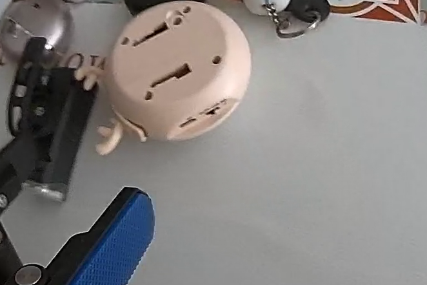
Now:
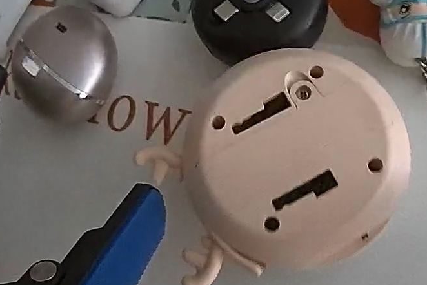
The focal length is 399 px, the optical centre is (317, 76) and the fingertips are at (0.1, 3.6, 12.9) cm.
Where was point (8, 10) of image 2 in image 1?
out of view
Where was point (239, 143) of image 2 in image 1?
[134, 50]
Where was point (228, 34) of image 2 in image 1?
[143, 1]
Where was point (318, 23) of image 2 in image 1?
out of view
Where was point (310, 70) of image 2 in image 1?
[183, 9]
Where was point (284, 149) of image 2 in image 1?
[161, 52]
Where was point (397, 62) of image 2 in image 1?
[254, 12]
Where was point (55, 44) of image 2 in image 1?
[29, 16]
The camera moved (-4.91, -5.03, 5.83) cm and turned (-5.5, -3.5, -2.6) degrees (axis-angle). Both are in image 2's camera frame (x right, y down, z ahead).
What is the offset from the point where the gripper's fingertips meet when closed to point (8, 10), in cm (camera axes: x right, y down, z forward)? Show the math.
Match in image 1: out of view, so can't triangulate
Estimated depth ≈ 17.3 cm
Right of the camera ≈ -17.5 cm
Down from the camera ≈ -3.8 cm
From the fingertips = (right, down, depth) - fingertips = (-17.5, -3.8, 17.3) - (0.1, 3.6, 12.9) = (-17.6, -7.4, 4.4) cm
Would the fingertips close on that exact spot? no
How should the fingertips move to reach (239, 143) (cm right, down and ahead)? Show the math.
Match in image 1: (134, 50)
Lens distortion: significant, but it mostly cancels in the depth
Without the rotation = (134, 50) rotated by (5.5, 3.5, 2.6) degrees = (163, 5)
Disparity in y = 5 - 143 = -138 px
Pixels from centre = 5 - 76 = -71 px
Depth = (focal length * move down - pixels from centre * move ahead) / disparity = (399 * (-5.03) - (-71) * 5.83) / (-138) = (-2006.97 - (-413.93)) / (-138) = -1593.04 / (-138) = 11.5 cm
Right of the camera = (x - centre x) * depth / focal length = (239 - 317) * 11.5 / 399 = -2.2 cm
Down from the camera = (y - centre y) * depth / focal length = (143 - 76) * 11.5 / 399 = 1.9 cm
From the fingertips = (right, down, depth) - fingertips = (-2.2, 1.9, 11.5) - (0.1, 3.6, 12.9) = (-2.3, -1.7, -1.4) cm
Would the fingertips close on that exact spot? no
